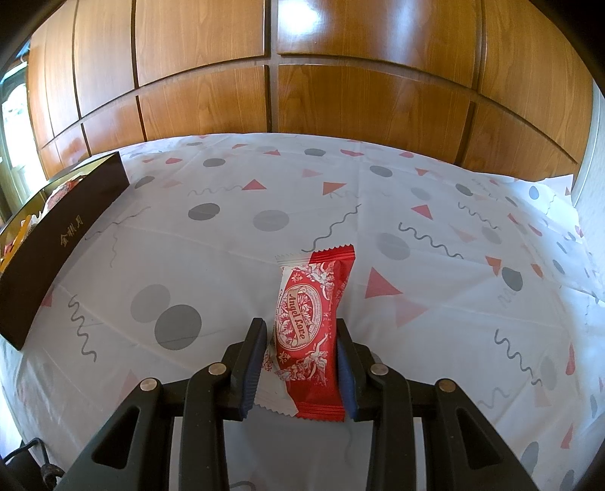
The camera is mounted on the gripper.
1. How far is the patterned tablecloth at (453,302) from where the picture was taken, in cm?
13.7
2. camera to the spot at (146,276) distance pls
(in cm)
14.5
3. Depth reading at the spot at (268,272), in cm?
15.5
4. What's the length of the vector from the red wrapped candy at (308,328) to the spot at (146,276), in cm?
12.5
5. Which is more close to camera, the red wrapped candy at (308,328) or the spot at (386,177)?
red wrapped candy at (308,328)
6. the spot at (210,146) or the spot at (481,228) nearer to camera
spot at (481,228)
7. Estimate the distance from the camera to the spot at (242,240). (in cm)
17.6
